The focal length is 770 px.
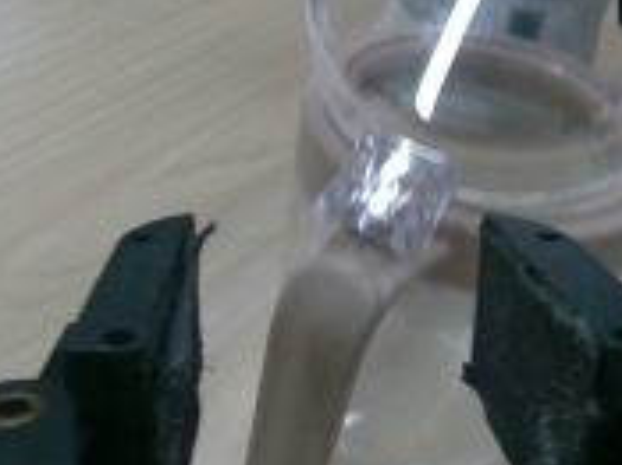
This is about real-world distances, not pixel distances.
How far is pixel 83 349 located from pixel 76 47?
0.988 ft

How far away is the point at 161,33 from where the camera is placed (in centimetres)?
36.4

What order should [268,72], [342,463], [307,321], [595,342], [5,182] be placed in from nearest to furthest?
[595,342]
[307,321]
[342,463]
[5,182]
[268,72]

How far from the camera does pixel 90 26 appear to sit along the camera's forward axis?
360 mm

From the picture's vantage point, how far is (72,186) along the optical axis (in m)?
0.275

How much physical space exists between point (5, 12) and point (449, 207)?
29.7cm

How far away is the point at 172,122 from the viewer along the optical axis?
0.312 m

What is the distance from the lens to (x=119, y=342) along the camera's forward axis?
0.248ft

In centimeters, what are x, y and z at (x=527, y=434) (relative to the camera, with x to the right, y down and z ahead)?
(2.5, 2.3, 9.0)

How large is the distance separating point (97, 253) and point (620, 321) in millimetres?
202

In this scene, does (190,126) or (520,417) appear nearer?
(520,417)

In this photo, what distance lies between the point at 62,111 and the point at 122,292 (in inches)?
9.60

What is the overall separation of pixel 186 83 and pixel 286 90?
1.72 inches

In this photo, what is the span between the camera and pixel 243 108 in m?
0.325

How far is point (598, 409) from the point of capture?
7.5cm

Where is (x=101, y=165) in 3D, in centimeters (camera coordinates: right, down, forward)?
(-7.9, -2.5, 28.6)

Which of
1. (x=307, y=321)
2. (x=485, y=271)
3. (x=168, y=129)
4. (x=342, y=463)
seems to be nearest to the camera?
(x=485, y=271)

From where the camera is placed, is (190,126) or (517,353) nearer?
(517,353)

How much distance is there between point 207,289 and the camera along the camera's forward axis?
247 mm

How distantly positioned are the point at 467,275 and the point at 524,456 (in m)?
0.059

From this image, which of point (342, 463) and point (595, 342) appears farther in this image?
point (342, 463)

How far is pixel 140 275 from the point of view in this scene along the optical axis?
8.8cm

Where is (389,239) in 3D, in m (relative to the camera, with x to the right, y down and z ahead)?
(0.013, 0.001, 0.135)
